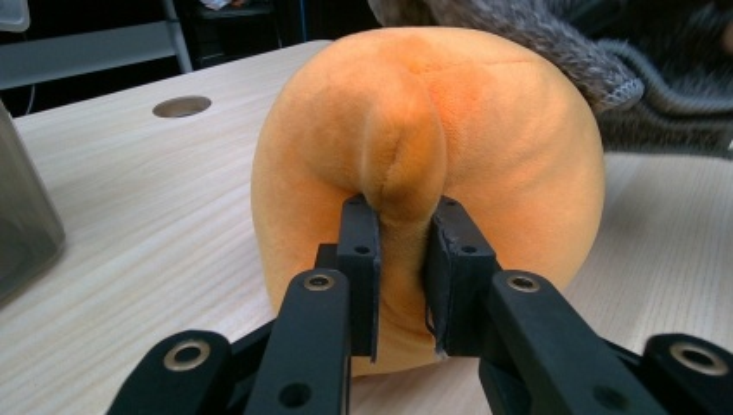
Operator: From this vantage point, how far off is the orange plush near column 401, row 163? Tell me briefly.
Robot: Roughly 8.6 cm from the viewpoint.
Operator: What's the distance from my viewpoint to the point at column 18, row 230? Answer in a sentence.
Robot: I'd say 16.0 cm.
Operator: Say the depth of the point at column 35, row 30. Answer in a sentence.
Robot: That's 144.1 cm.
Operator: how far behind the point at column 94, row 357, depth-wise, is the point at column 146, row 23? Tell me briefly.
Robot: 153.2 cm more distance.
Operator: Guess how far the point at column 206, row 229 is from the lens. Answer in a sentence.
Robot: I'd say 20.1 cm.
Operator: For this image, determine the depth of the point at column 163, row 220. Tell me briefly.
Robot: Roughly 20.7 cm from the viewpoint.
